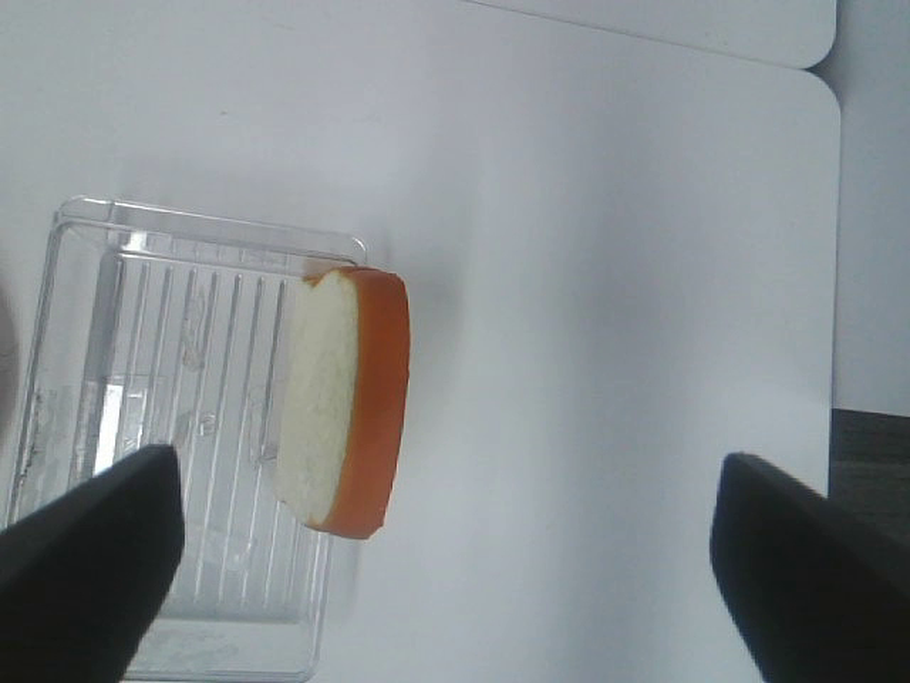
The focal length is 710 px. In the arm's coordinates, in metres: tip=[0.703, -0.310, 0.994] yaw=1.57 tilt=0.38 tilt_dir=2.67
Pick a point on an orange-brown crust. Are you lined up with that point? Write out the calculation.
Orange-brown crust: at (384, 323)
Where the gripper would land: (384, 403)
Offset right in the image ≈ 0.001 m
Offset up in the image ≈ 0.026 m
Image right, in the arm's axes = (cos(yaw), sin(yaw)) = (cos(1.57), sin(1.57)) = (0.001, 1.000)
Image up, in the arm's axes = (-sin(yaw), cos(yaw)) = (-1.000, 0.001)
Move = offset right × image right + offset up × image up = 0.001 × (0.001, 1.000) + 0.026 × (-1.000, 0.001) = (-0.026, 0.001) m
New position = tip + move = (0.703, -0.310) + (-0.026, 0.001) = (0.677, -0.309) m
Distance to move = √((-0.026)² + 0.001²) = 0.026 m
Lined up (within 0.02 m)? 0.026 ≥ 0.02, so no
